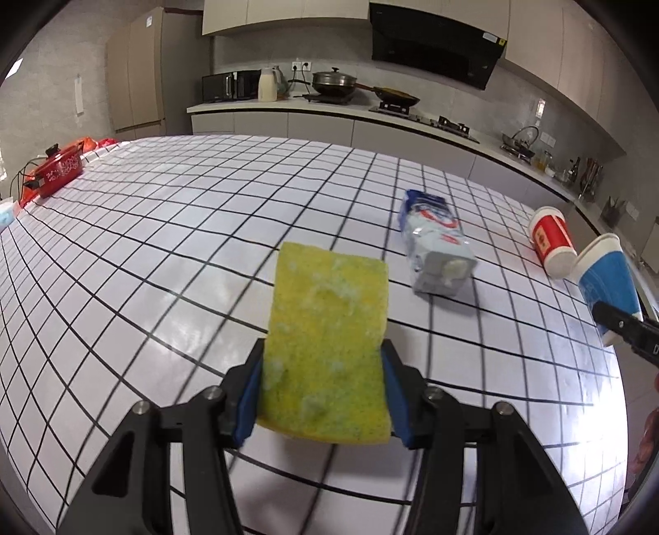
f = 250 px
- From the camera's point of view, is the spot at pixel (202, 104) or the spot at pixel (154, 106) farther away?
(1) the spot at pixel (154, 106)
(2) the spot at pixel (202, 104)
- 2
- How far off is the spot at pixel (361, 191) from whoever took this picture?
(1) 51.3 centimetres
(2) 29.9 centimetres
- 2
- Depth check: is the spot at pixel (138, 338) in front of the spot at pixel (503, 268) from the camera's point of view?
(1) No
(2) Yes
- 2
- What's the depth to the spot at pixel (396, 419)?
(1) 32.6 centimetres
(2) 7.8 centimetres
(3) 15.9 centimetres
- 2
- How far is the spot at pixel (374, 383) from me, looking through this camera?
(1) 2.3 centimetres
(2) 20.4 centimetres
(3) 4.7 centimetres
(4) 9.8 centimetres
- 4
